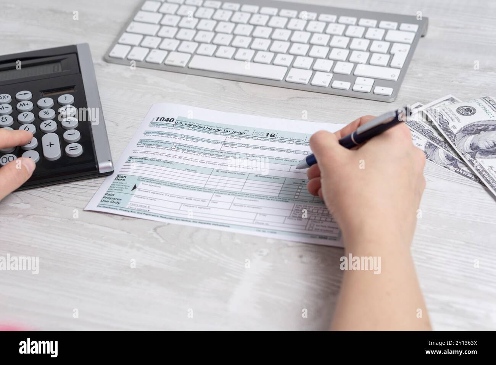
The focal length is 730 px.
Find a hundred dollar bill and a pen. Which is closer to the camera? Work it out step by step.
Hundred dollar bill: at (442, 157), depth ≈ 62.7 cm
Pen: at (363, 132), depth ≈ 56.3 cm
Comparison: 56.3 < 62.7
Closer to the camera: pen
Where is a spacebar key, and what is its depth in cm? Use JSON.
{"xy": [237, 67], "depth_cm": 71.9}
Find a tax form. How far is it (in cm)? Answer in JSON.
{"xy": [218, 175], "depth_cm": 61.6}
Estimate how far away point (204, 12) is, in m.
0.78
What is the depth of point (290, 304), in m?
0.53
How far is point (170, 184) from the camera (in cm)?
61.2
